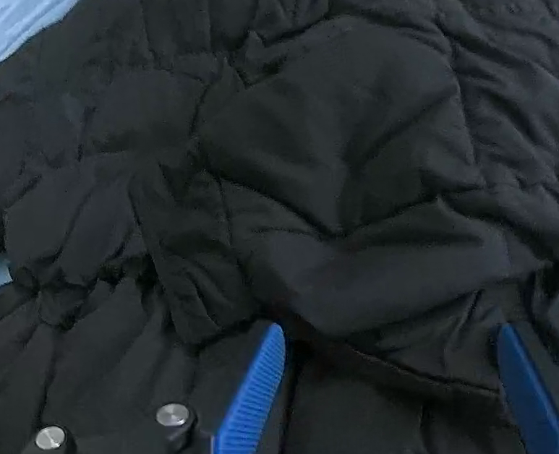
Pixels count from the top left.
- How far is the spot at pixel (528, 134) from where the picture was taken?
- 18.1 centimeters.
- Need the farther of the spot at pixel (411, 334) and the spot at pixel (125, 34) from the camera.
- The spot at pixel (125, 34).
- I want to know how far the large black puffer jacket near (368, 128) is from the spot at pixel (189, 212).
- 10.9 centimeters.
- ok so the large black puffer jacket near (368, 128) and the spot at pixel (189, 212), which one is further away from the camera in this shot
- The spot at pixel (189, 212).
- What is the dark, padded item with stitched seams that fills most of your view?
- A black puffer jacket
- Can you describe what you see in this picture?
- A black quilted puffer jacket fills most of the view, with two blue ridged gripper fingers at the bottom and a bit of light blue at the left edge.
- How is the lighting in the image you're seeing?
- Rather dim
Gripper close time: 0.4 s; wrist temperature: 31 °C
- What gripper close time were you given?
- 0.4 s
